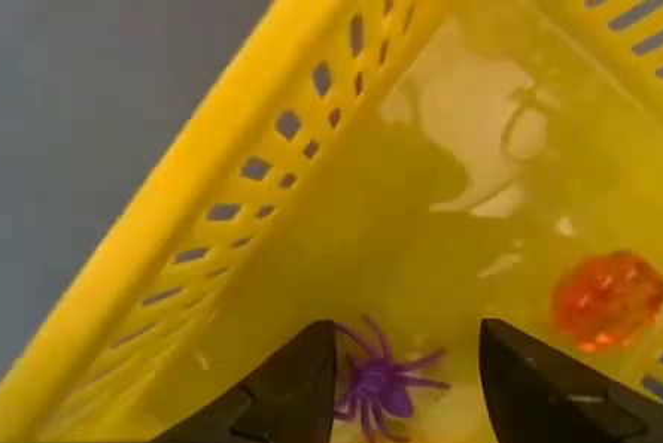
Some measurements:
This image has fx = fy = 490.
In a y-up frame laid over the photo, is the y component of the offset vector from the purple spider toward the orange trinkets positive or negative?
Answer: positive
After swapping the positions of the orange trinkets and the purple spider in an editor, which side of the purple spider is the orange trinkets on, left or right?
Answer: left
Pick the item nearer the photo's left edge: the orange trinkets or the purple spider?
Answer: the purple spider
